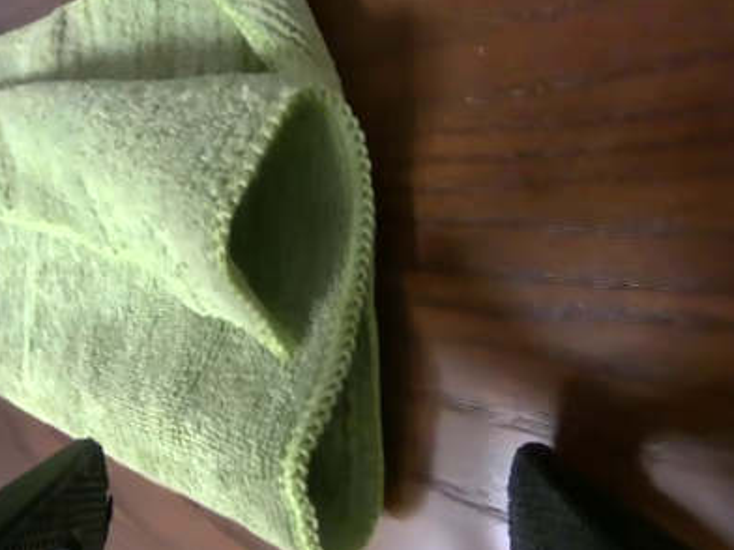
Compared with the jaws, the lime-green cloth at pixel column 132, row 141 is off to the left.
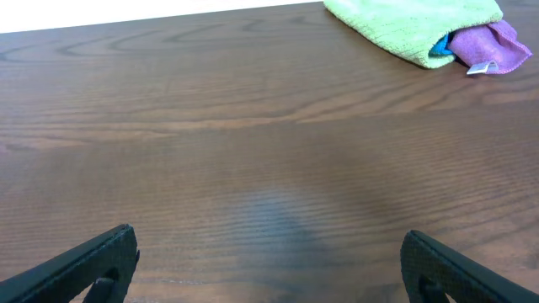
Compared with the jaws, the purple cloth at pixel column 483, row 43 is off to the right.
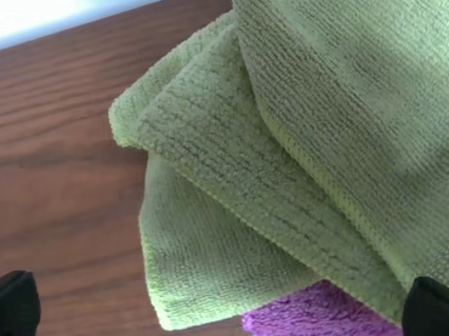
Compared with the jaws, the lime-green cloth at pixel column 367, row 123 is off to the right.
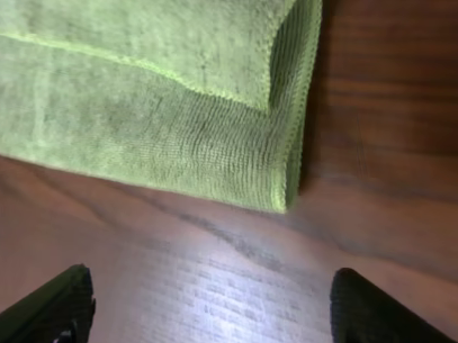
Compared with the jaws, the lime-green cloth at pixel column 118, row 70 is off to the left.
